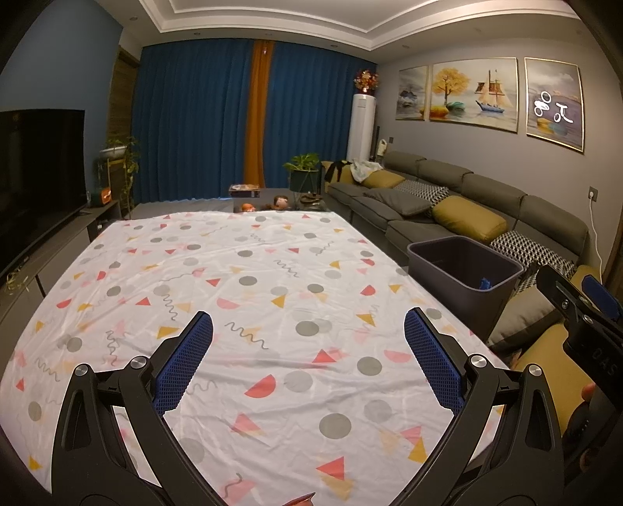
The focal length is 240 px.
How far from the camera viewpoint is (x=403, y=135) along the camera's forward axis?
9.106 feet

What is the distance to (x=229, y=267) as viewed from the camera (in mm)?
439

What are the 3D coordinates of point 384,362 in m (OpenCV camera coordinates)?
(0.096, 0.148, 0.269)

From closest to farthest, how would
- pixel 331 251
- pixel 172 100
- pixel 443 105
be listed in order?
pixel 331 251, pixel 443 105, pixel 172 100

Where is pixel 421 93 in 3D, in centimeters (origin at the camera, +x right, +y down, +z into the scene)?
(141.7, -194.8, 227.4)

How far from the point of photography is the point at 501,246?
3.957ft

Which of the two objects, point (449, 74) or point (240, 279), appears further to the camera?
point (449, 74)

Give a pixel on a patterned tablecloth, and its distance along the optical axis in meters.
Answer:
(273,273), 0.440 meters

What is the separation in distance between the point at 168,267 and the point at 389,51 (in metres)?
3.697

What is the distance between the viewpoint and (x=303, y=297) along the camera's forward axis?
38.4 centimetres

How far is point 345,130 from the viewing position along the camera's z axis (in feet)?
11.006

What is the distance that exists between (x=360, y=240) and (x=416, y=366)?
40.6 cm

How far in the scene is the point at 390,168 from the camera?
2836mm

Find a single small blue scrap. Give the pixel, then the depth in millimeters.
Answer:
(485, 283), 449 millimeters

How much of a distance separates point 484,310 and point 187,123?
348.9 centimetres

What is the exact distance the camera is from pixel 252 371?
243 mm

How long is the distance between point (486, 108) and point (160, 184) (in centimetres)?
403.1

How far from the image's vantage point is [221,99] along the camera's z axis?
261.3 centimetres

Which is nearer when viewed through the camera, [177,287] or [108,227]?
[177,287]
